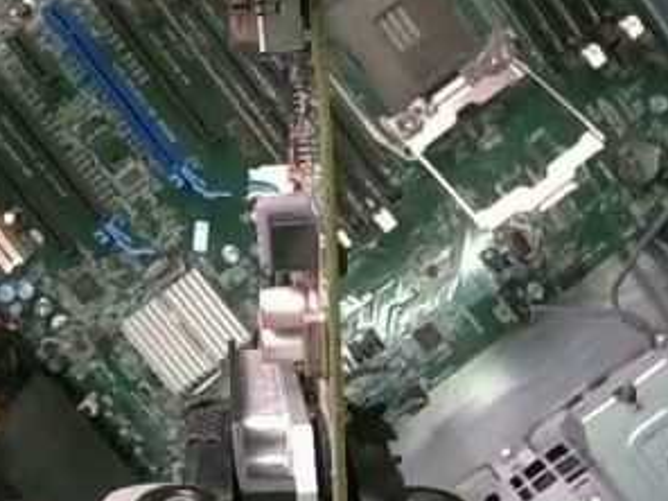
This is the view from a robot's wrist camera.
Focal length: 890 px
<question>Work out how far the surface at (143, 265) is from the camera's viewpoint. In centimetres, please. Number only.</question>
<answer>39.4</answer>
<question>Give the depth of the surface at (416, 409) relative to the camera. In centimetres, please. Number only.</question>
<answer>40.7</answer>
<question>Can you tell how far the surface at (23, 12) is from the camera? In centimetres, please. Number only.</question>
<answer>36.4</answer>
